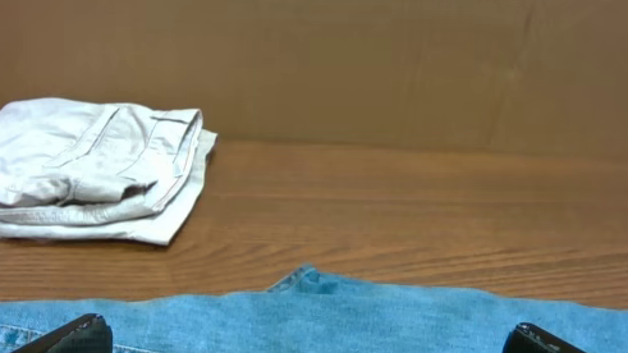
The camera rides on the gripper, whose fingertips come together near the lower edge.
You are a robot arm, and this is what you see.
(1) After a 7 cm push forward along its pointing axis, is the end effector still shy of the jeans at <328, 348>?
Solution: yes
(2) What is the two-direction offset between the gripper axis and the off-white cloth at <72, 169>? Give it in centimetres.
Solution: left 24.1 cm, then down 9.1 cm
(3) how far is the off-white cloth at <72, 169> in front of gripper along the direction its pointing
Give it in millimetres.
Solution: 314 mm
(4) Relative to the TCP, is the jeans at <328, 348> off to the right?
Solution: yes
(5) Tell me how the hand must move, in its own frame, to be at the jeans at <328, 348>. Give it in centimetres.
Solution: right 1.3 cm, then down 16.2 cm, then forward 14.9 cm
